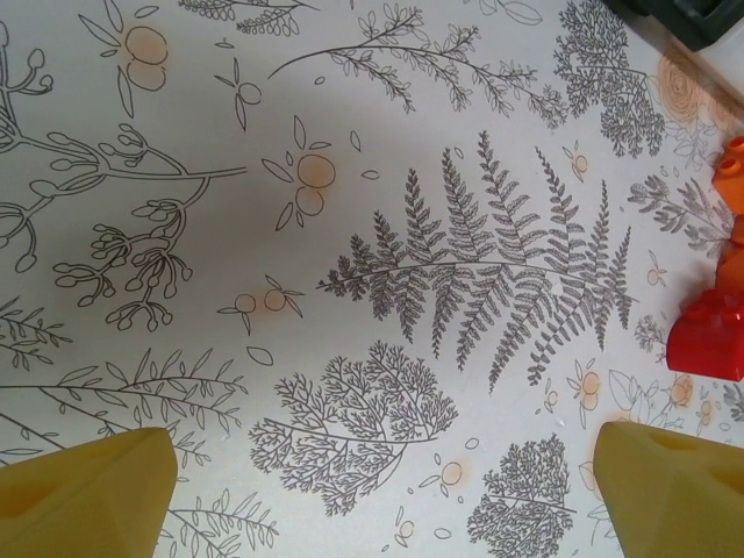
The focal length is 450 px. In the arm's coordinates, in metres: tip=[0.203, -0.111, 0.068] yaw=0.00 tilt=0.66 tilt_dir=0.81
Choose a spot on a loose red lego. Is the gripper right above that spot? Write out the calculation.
Loose red lego: at (709, 337)
Going straight down, the gripper lands at: (298, 390)
Error right in the image ≈ 0.199 m
Error up in the image ≈ 0.006 m
Image right, in the arm's axes = (cos(yaw), sin(yaw)) = (cos(0.00), sin(0.00)) = (1.000, 0.000)
Image up, in the arm's axes = (-sin(yaw), cos(yaw)) = (0.000, 1.000)
Move = error right × image right + error up × image up = 0.199 × (1.000, 0.000) + 0.006 × (0.000, 1.000) = (0.199, 0.006) m
Target = tip + move = (0.203, -0.111) + (0.199, 0.006) = (0.402, -0.105) m
Distance to move = √(0.199² + 0.006²) = 0.199 m
Lined up (within 0.02 m)? 0.199 ≥ 0.02, so no
